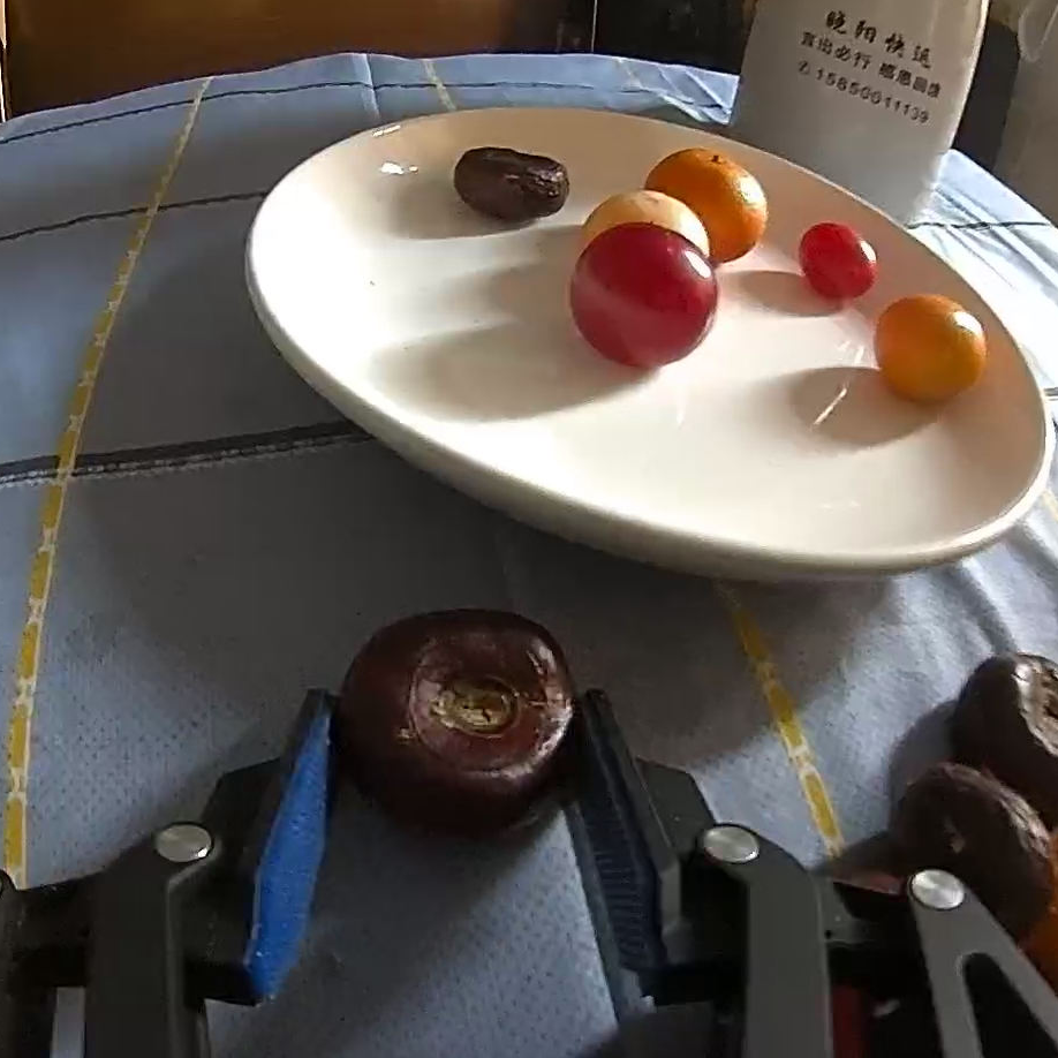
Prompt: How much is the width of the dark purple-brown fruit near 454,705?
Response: Approx. 0.037 m.

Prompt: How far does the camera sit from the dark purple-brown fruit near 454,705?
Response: Approx. 0.113 m.

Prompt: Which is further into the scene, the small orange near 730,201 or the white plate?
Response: The small orange.

